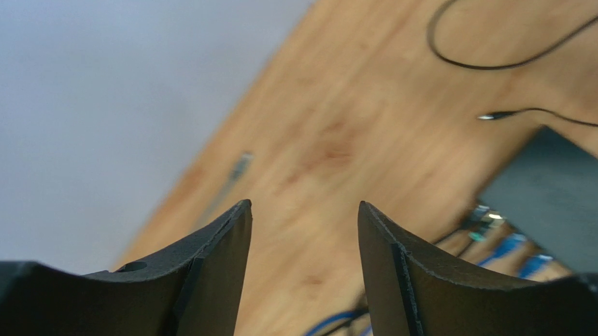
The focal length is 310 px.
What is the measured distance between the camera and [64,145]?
34.1 centimetres

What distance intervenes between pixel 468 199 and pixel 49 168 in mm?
463

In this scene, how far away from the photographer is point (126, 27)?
12.18 inches

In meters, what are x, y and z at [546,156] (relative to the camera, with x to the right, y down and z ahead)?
(0.246, -0.011, 0.303)

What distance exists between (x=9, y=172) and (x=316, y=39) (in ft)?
1.235

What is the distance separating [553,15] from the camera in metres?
0.334

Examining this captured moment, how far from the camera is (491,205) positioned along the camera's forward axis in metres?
0.315

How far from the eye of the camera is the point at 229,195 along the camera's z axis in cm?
44.3

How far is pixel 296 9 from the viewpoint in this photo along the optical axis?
423 millimetres

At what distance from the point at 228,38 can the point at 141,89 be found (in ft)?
0.389

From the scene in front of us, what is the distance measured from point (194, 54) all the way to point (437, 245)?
1.173 ft

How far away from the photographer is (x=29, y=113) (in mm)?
301

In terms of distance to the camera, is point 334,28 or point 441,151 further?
point 334,28

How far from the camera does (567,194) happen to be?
0.294 metres

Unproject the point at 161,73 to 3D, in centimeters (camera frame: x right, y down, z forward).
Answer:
(-15.8, -10.8, 36.1)

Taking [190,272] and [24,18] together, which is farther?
[24,18]

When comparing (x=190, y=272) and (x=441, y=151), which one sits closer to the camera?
(x=190, y=272)

